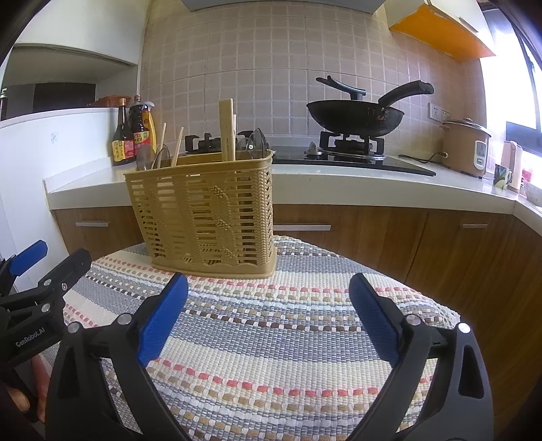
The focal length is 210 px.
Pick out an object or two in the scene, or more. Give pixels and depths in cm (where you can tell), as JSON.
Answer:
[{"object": "black wok", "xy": [356, 115], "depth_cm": 45.6}, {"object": "rice cooker", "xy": [466, 146]}]

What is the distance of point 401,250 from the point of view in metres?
0.386

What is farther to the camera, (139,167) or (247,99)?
(247,99)

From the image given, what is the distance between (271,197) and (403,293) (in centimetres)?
19.9

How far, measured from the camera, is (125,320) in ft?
0.208

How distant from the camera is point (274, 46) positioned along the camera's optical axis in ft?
2.199

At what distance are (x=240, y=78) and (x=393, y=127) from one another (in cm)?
64.4

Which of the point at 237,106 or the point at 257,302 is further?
the point at 237,106

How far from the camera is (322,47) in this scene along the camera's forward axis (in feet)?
2.156

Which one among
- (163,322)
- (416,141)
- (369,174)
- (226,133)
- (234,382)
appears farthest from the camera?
(416,141)

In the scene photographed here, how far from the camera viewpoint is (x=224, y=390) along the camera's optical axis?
125 millimetres

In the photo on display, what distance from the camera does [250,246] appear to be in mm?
238

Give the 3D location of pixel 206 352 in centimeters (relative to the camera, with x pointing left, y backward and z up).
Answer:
(5.9, -16.0, -12.2)

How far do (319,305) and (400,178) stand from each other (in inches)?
10.63

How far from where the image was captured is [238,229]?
0.745 ft

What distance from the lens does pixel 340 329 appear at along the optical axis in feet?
0.583

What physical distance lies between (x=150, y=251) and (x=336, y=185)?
0.980ft

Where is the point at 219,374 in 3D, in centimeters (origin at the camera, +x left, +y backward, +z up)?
(4.4, -14.0, -13.1)
